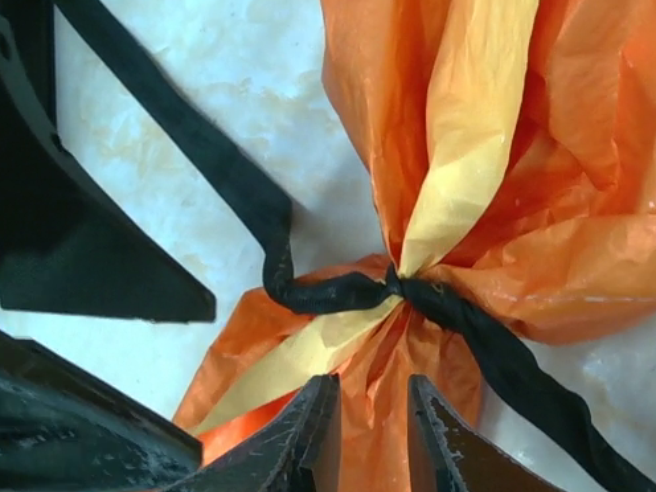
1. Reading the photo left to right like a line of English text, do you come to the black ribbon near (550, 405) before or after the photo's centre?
After.
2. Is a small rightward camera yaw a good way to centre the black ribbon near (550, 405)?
Yes.
